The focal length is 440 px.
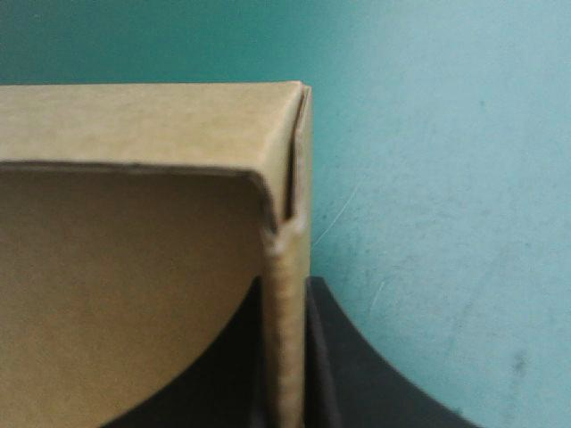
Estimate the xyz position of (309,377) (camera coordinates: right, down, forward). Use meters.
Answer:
(0.005, 0.037, 0.089)

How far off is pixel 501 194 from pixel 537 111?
0.06 metres

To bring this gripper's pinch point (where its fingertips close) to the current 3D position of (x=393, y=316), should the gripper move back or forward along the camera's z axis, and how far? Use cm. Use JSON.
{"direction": "forward", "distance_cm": 10.9}

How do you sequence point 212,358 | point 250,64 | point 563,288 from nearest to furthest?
1. point 212,358
2. point 563,288
3. point 250,64

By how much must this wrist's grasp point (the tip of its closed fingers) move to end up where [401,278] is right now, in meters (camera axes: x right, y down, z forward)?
(0.061, 0.014, 0.115)

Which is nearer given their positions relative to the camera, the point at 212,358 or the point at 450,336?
the point at 212,358

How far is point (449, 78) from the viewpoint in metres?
0.28

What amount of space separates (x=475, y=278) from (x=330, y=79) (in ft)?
0.49

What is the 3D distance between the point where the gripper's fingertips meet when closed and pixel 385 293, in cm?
12.7

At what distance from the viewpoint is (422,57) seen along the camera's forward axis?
285mm

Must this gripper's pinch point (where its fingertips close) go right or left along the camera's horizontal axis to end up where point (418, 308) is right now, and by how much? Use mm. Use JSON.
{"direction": "right", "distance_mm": 69}

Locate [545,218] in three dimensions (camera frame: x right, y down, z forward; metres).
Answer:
(0.139, 0.014, 0.236)

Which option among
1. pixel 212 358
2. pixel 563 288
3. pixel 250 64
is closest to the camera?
pixel 212 358

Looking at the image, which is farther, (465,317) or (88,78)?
(88,78)

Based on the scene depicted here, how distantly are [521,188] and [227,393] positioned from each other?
0.23 m

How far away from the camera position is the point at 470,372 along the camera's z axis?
217 millimetres

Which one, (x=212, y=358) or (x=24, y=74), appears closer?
(x=212, y=358)

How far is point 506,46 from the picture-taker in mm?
277

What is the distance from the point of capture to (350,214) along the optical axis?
25.5cm

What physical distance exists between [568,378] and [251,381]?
0.20m

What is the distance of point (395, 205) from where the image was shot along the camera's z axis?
25.3 cm

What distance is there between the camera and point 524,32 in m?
0.28

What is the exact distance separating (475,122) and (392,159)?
2.09 inches

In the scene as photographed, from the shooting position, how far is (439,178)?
0.25 meters

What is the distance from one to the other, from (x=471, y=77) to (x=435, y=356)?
166 mm

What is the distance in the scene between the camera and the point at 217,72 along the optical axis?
1.009 feet

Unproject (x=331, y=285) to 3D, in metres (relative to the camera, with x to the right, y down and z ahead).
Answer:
(0.026, 0.051, 0.243)
